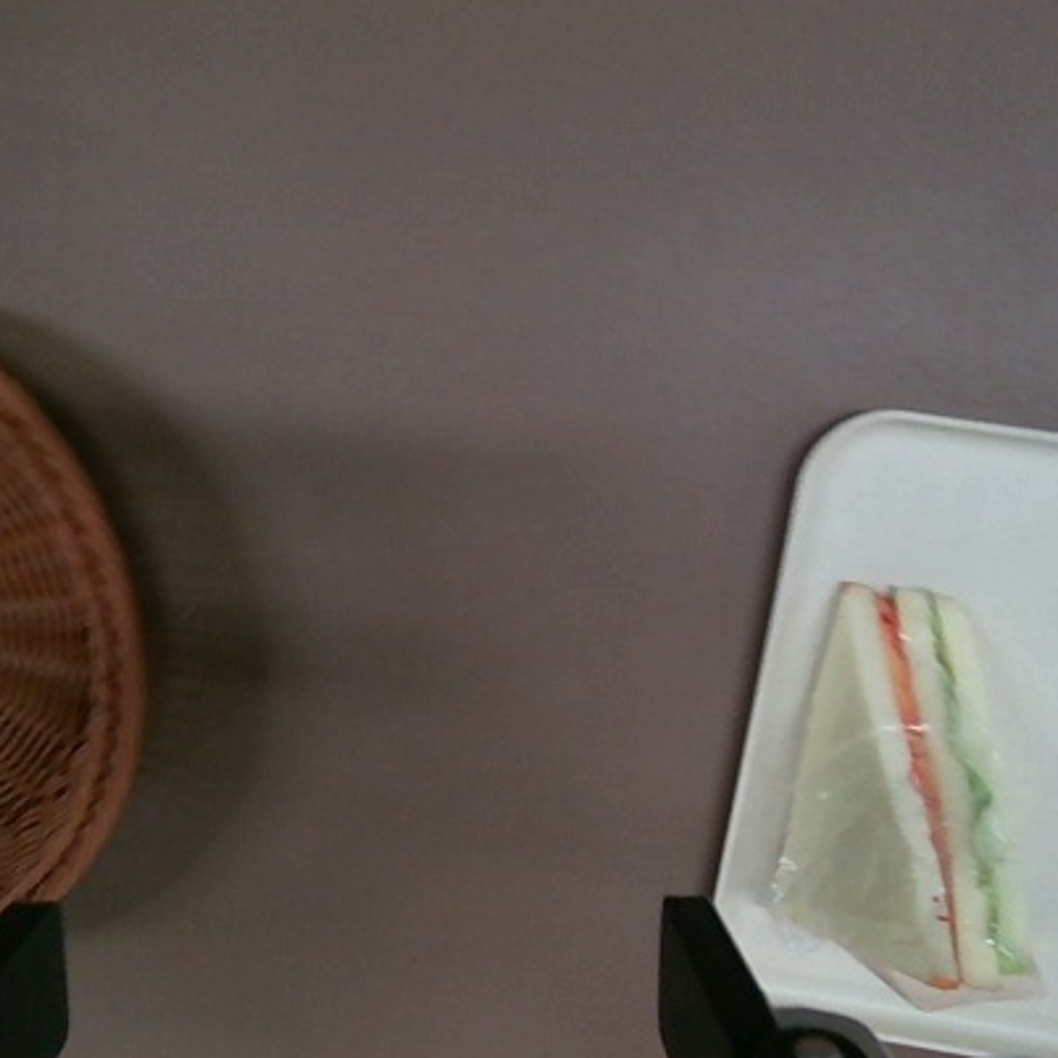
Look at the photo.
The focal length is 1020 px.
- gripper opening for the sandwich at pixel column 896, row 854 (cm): 8
